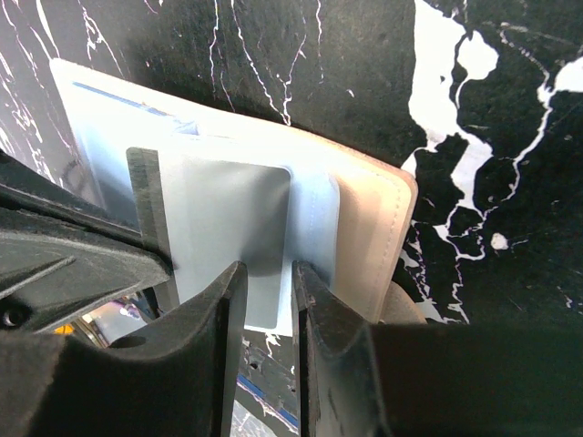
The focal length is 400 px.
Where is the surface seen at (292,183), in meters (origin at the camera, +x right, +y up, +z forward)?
(0.000, 0.011, 0.127)

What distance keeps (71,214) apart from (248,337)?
132 millimetres

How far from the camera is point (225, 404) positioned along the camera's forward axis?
11.6 cm

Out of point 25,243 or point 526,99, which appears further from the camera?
point 25,243

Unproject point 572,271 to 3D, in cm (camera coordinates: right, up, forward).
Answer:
(6.2, -1.2, 8.7)

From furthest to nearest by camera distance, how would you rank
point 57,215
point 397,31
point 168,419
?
point 57,215 → point 397,31 → point 168,419

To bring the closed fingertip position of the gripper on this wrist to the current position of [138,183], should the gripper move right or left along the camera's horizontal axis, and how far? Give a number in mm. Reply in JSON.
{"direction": "left", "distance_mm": 44}

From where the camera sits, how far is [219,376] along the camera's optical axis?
10.5cm

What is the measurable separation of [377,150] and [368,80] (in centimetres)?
1.8

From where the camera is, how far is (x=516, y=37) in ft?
0.233

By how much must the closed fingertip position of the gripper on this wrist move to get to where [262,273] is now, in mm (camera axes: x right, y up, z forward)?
(-2, -3, 10)

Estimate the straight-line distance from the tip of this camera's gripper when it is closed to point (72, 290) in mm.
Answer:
82

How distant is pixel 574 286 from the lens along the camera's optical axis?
0.291 feet

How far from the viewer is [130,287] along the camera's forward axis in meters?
0.157

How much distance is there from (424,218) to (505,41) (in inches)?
1.85

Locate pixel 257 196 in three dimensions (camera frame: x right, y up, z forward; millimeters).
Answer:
(-12, 8, 135)

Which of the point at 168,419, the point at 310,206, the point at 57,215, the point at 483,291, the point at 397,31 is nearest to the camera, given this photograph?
the point at 168,419

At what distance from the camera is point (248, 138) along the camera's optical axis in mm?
127

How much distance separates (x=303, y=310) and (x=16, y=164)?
0.434ft

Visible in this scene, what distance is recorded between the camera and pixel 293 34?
10.1cm

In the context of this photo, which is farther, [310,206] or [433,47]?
[310,206]

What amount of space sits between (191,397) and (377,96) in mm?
77

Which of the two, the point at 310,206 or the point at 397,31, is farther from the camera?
the point at 310,206

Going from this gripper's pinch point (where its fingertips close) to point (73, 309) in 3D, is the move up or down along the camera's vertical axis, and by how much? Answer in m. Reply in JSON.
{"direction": "down", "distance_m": 0.019}

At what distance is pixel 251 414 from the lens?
33.2cm

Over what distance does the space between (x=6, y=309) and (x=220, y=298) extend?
116 mm

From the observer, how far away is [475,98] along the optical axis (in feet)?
0.266
